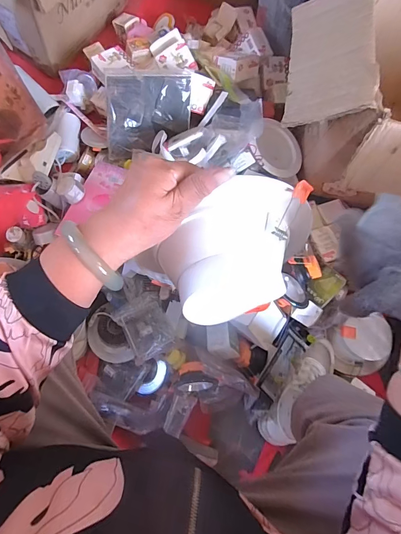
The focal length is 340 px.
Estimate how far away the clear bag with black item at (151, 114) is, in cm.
80.9
